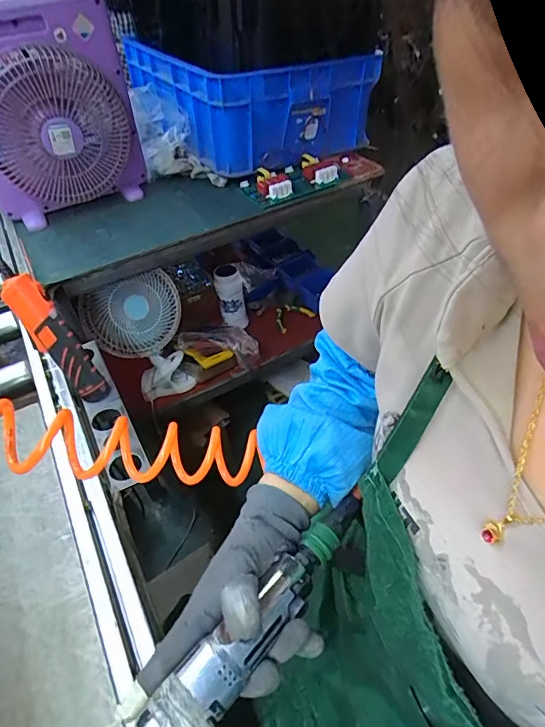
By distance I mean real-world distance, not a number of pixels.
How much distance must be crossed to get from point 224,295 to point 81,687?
930 millimetres

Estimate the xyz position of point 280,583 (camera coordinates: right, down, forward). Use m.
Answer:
(0.006, 0.162, 0.331)

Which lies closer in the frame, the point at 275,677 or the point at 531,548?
the point at 531,548

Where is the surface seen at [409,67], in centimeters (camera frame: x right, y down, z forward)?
(31.3, -67.6, 102.4)

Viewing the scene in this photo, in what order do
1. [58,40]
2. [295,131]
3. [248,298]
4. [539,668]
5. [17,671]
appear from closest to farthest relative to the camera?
1. [539,668]
2. [17,671]
3. [58,40]
4. [295,131]
5. [248,298]

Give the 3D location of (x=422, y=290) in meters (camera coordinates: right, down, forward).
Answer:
(0.085, -0.041, 0.254)

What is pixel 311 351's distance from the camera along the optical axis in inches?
49.36

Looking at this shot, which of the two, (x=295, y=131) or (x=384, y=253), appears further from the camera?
(x=295, y=131)

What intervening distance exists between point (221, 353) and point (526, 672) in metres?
0.94

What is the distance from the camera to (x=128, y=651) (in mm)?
404

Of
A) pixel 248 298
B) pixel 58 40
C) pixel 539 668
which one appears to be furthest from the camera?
pixel 248 298

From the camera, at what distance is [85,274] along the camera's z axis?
79.3cm

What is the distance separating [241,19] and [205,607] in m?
1.00

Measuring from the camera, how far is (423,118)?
1.09 m

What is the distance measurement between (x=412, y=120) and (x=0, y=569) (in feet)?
3.93

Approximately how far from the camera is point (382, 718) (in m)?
0.39

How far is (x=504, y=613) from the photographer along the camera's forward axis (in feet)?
0.70

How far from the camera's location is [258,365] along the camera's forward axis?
1.17 meters

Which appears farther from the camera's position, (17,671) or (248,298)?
(248,298)

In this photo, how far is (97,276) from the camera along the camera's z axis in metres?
0.81

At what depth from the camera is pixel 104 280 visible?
32.91 inches

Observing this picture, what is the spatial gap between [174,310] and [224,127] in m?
0.40

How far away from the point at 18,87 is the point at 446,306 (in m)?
0.85
